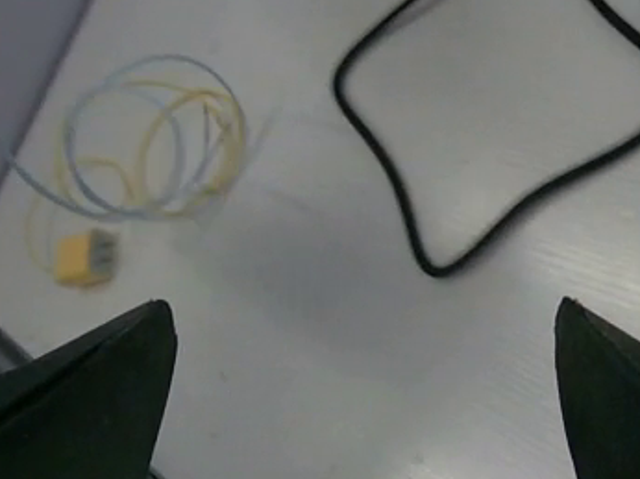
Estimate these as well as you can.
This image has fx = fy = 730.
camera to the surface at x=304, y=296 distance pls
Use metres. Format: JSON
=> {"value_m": 0.495}
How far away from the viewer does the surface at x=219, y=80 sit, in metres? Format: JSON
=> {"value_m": 0.614}
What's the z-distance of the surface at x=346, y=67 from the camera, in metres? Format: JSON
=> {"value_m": 0.527}
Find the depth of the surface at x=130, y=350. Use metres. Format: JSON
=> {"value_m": 0.128}
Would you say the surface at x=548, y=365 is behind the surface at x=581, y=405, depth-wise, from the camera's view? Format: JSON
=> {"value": true}
